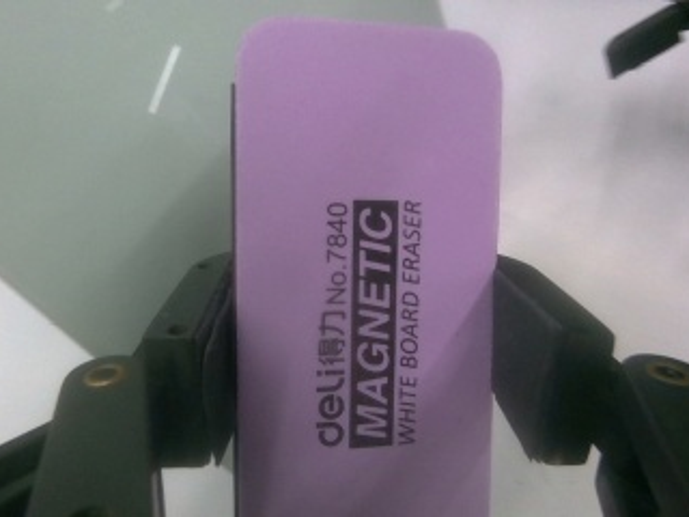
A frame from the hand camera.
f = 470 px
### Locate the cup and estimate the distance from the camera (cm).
I'd need a view that shows the cup, and this one doesn't.

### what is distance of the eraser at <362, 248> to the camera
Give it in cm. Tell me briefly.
The eraser at <362, 248> appears at a camera distance of 8.1 cm.

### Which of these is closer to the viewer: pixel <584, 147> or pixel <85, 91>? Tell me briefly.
Measured from the camera, the closer of pixel <584, 147> and pixel <85, 91> is pixel <85, 91>.

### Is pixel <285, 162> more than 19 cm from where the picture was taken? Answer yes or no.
No.

